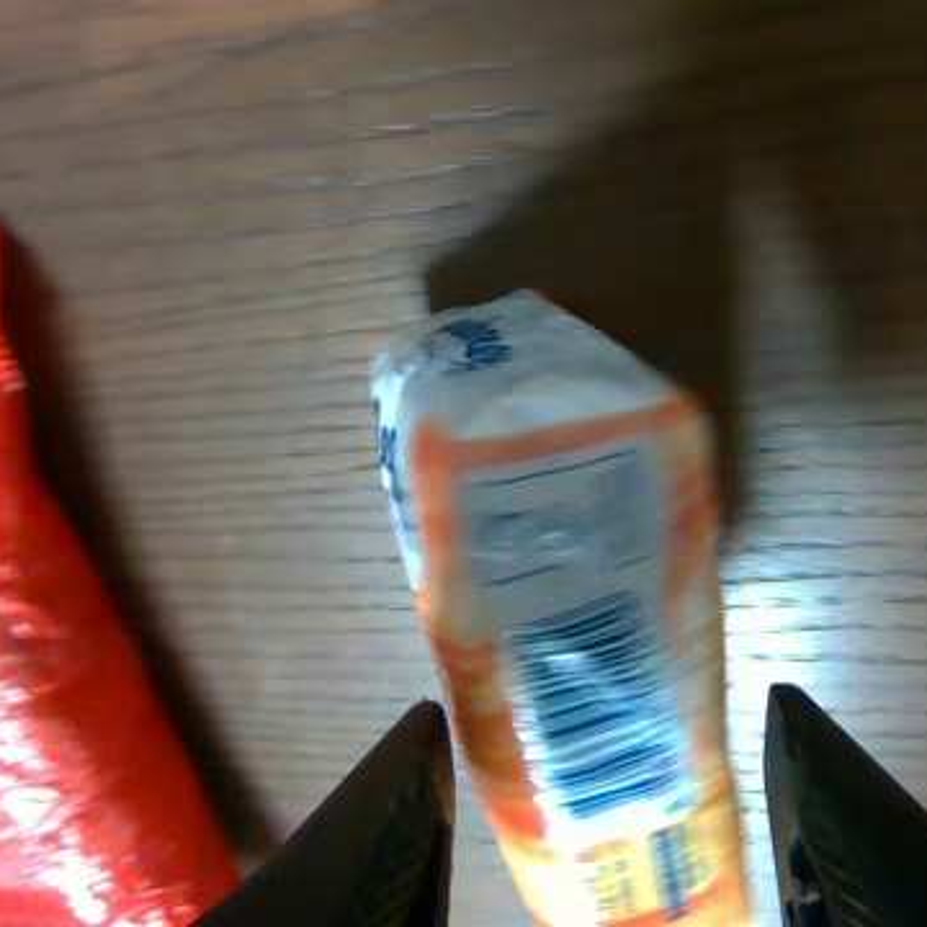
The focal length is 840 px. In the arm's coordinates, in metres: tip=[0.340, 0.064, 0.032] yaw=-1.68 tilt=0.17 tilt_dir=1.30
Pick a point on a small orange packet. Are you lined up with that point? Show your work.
Small orange packet: at (557, 593)
Where the gripper would land: (585, 766)
Error right in the image ≈ -0.002 m
Error up in the image ≈ 0.024 m
Image right, in the arm's axes = (cos(yaw), sin(yaw)) = (cos(-1.68), sin(-1.68)) = (-0.109, -0.994)
Image up, in the arm's axes = (-sin(yaw), cos(yaw)) = (0.994, -0.109)
Move = error right · image right + error up · image up = -0.002 · (-0.109, -0.994) + 0.024 · (0.994, -0.109) = (0.024, -0.001) m
Goal = tip + move = (0.340, 0.064) + (0.024, -0.001) = (0.364, 0.063) m
Length of the move = √(0.024² + (-0.001)²) = 0.024 m
Lined up (within 0.02 m)? 0.024 ≥ 0.02, so no
